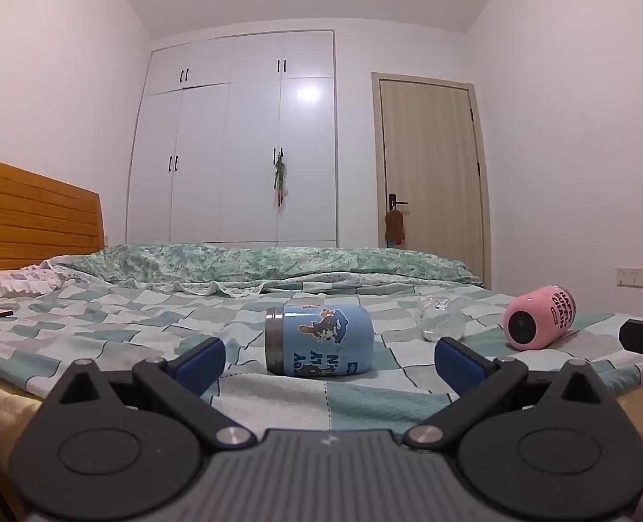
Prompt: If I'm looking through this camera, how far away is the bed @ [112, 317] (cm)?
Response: 62.1

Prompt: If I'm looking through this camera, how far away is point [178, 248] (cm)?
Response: 137.6

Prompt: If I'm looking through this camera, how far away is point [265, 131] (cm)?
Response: 236.8

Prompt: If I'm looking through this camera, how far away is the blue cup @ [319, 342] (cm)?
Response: 33.0

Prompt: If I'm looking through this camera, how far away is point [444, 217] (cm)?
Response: 238.2

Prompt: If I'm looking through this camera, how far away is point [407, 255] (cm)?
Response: 133.8

